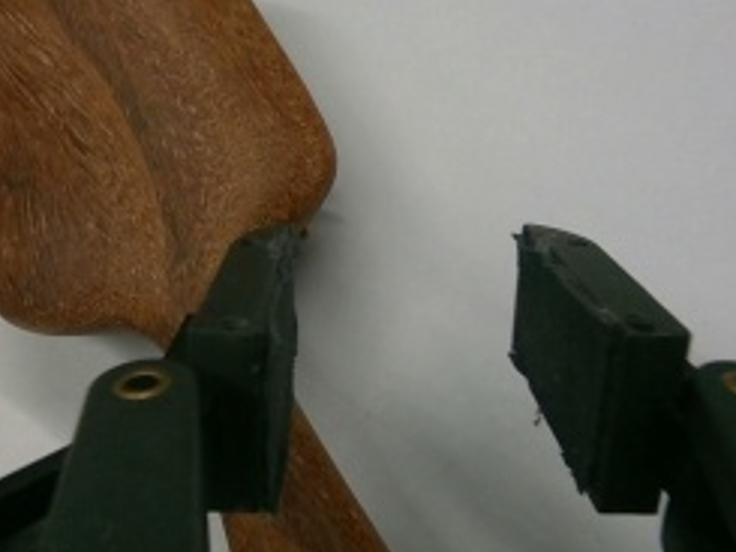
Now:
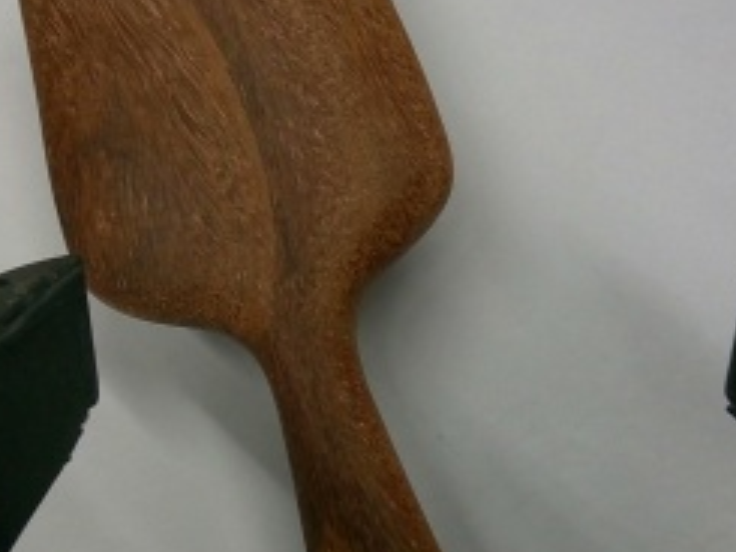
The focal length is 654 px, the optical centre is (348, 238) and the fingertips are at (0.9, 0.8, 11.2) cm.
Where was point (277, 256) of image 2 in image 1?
[168, 246]
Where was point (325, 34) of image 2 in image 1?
[201, 53]
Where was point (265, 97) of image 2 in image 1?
[148, 112]
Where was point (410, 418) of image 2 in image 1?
[336, 400]
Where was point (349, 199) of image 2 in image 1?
[232, 186]
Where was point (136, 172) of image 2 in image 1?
[35, 197]
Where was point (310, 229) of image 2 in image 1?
[197, 217]
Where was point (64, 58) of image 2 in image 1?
out of view
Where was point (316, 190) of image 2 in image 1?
[200, 183]
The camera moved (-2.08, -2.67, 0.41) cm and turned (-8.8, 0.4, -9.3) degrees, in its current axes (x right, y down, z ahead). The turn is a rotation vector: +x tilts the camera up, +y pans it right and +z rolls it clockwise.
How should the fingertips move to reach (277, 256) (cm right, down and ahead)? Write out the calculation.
Match in image 1: (168, 246)
Lens distortion: small
Corrected for the turn = (168, 246) rotated by (8.8, -0.4, 9.3) degrees = (170, 115)
Disparity in y = 115 - 256 = -141 px
Pixels from centre = 115 - 238 = -123 px
Depth = (focal length * move down - pixels from centre * move ahead) / disparity = (654 * (-2.67) - (-123) * 0.41) / (-141) = (-1746.18 - (-50.43)) / (-141) = -1695.75 / (-141) = 12.0 cm
Right of the camera = (x - centre x) * depth / focal length = (277 - 348) * 12.0 / 654 = -1.3 cm
Down from the camera = (y - centre y) * depth / focal length = (256 - 238) * 12.0 / 654 = 0.3 cm
From the fingertips = (right, down, depth) - fingertips = (-1.3, 0.3, 12.0) - (0.9, 0.8, 11.2) = (-2.2, -0.5, 0.8) cm
Between the fingers? maybe
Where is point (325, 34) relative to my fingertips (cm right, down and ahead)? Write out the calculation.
Match in image 1: (201, 53)
Lens distortion: small
Corrected for the turn = (201, 53) rotated by (8.8, -0.4, 9.3) degrees = (229, -85)
Disparity in y = -85 - 34 = -119 px
Pixels from centre = -85 - 238 = -323 px
Depth = (focal length * move down - pixels from centre * move ahead) / disparity = (654 * (-2.67) - (-323) * 0.41) / (-119) = (-1746.18 - (-132.43)) / (-119) = -1613.75 / (-119) = 13.6 cm
Right of the camera = (x - centre x) * depth / focal length = (325 - 348) * 13.6 / 654 = -0.5 cm
Down from the camera = (y - centre y) * depth / focal length = (34 - 238) * 13.6 / 654 = -4.2 cm
From the fingertips = (right, down, depth) - fingertips = (-0.5, -4.2, 13.6) - (0.9, 0.8, 11.2) = (-1.4, -5.0, 2.4) cm
Between the fingers? no
